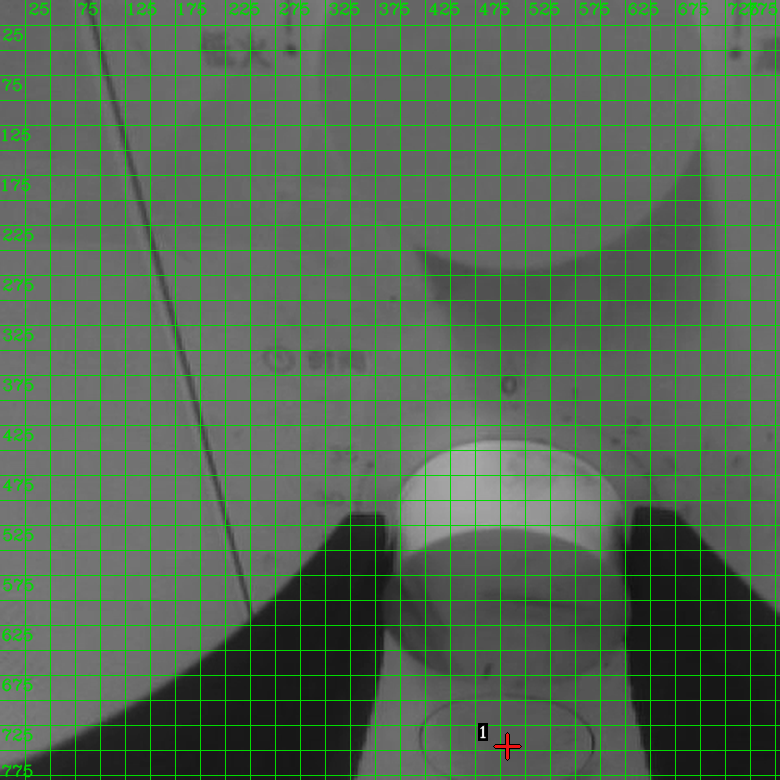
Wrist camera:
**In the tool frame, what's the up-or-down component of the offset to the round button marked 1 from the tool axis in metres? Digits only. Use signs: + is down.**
0.061

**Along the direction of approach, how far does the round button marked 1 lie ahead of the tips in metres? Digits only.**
0.026

